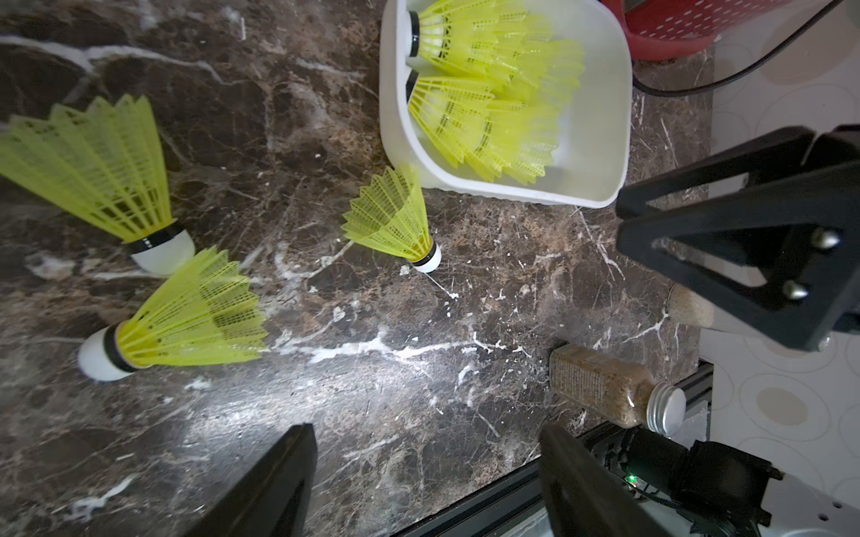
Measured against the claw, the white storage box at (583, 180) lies right.
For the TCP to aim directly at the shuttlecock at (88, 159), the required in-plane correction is 14cm left and 7cm up.
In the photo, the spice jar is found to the right of the gripper.
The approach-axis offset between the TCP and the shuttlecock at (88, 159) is 7cm.
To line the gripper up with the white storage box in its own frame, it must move 2cm up.
